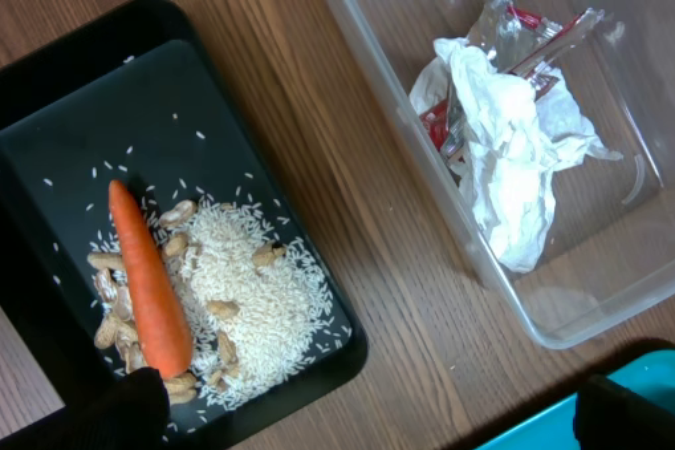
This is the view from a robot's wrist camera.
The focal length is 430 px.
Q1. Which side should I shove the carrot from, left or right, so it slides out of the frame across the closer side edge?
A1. right

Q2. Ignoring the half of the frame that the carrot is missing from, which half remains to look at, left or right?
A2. left

